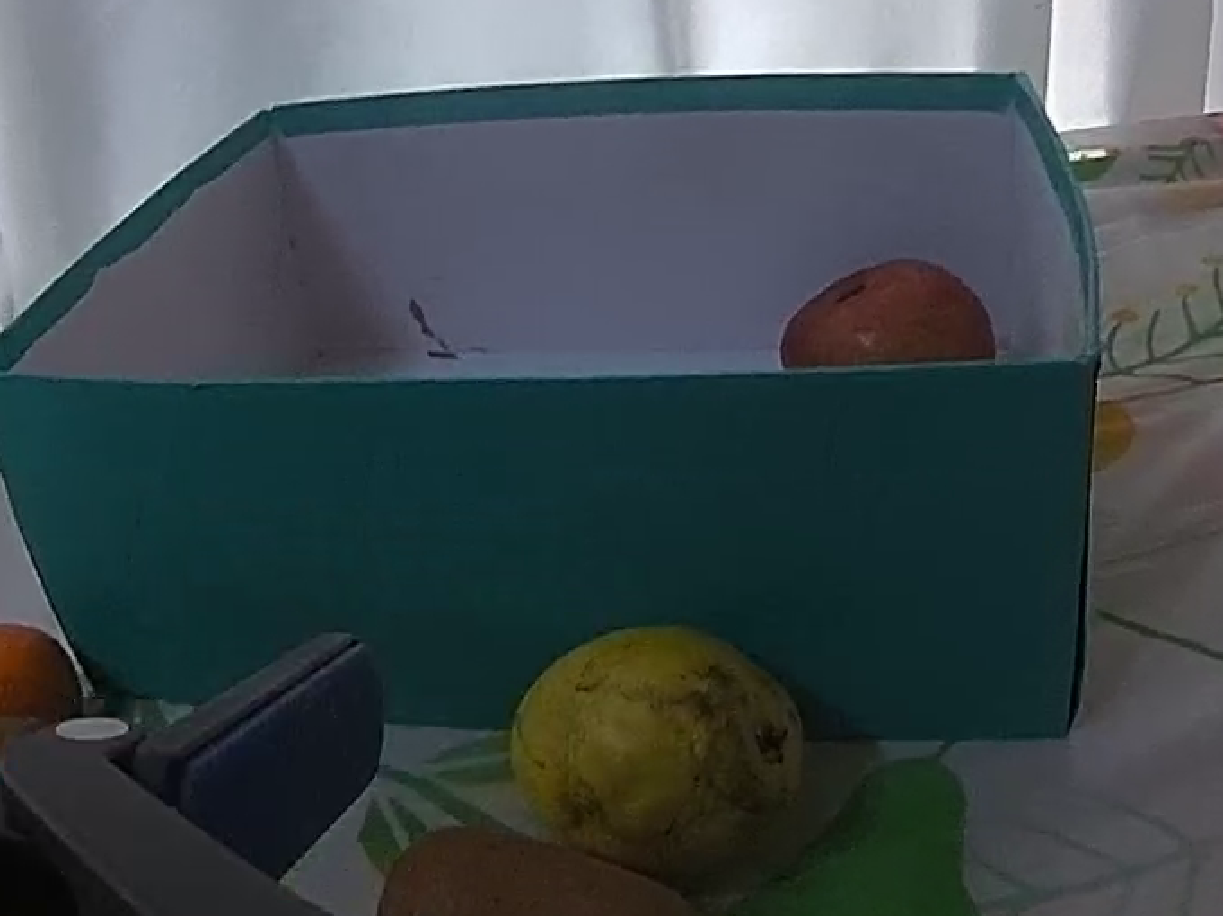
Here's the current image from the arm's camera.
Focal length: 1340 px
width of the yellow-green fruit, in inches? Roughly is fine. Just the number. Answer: 2
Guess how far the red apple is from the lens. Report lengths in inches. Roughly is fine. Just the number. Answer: 17
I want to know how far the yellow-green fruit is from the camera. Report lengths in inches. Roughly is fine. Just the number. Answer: 10
